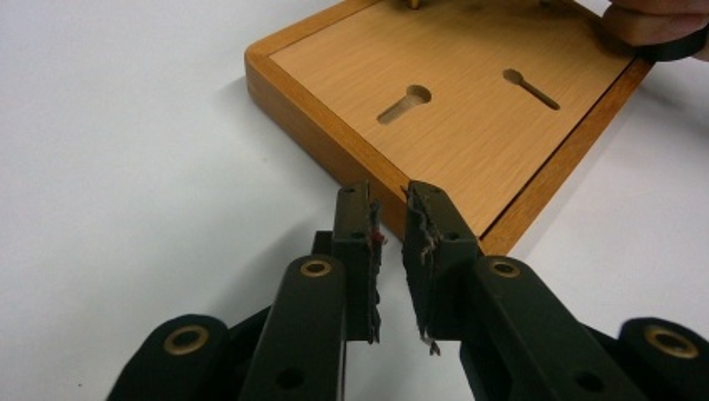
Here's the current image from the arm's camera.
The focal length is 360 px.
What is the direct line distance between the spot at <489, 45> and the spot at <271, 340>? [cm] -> The real-world distance between the spot at <489, 45> and the spot at <271, 340> is approximately 16.2 cm.
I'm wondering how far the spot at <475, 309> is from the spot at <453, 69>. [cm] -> The distance from the spot at <453, 69> to the spot at <475, 309> is 11.5 cm.
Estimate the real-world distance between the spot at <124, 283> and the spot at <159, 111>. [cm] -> A string stretched from the spot at <124, 283> to the spot at <159, 111> would measure 7.2 cm.
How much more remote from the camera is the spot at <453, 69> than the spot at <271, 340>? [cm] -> The extra depth of the spot at <453, 69> over the spot at <271, 340> is 10.0 cm.
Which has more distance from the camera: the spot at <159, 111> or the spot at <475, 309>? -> When the spot at <475, 309> and the spot at <159, 111> are compared by camera distance, the farther is the spot at <159, 111>.
